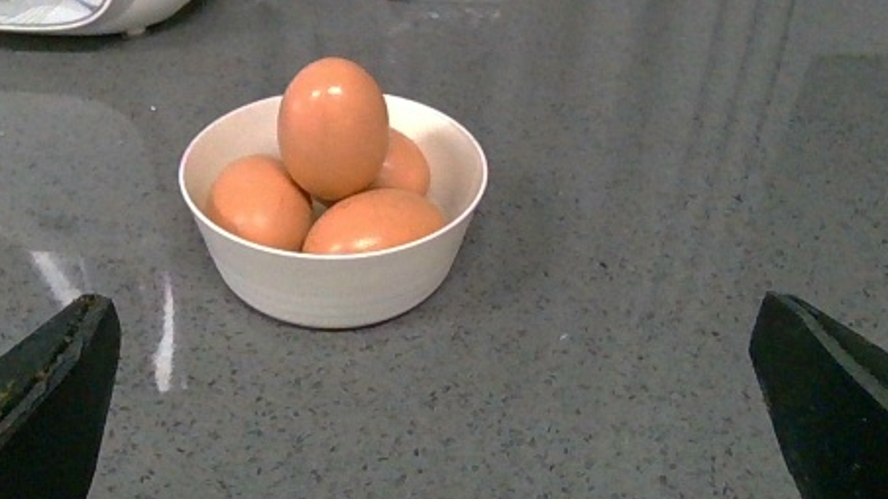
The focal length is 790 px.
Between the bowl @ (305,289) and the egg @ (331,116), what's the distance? 6.3 centimeters
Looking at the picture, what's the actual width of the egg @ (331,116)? 4.1 centimeters
